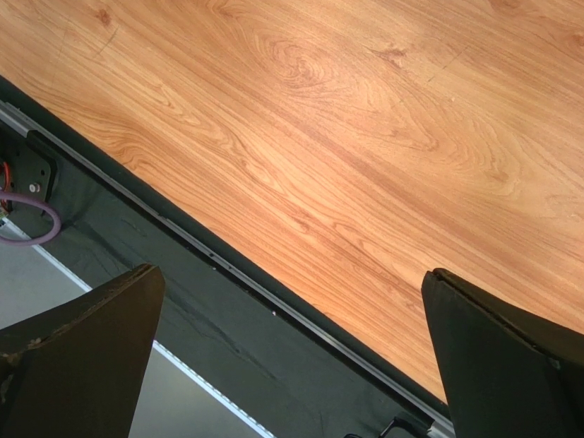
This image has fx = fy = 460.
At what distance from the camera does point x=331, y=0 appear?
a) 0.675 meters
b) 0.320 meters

b)

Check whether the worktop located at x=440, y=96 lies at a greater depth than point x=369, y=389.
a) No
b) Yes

a)

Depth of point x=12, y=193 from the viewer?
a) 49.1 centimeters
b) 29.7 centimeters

a)

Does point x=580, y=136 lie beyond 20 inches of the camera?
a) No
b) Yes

a)

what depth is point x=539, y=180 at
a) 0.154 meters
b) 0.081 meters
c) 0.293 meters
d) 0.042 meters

c)

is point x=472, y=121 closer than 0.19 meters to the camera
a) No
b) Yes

a)

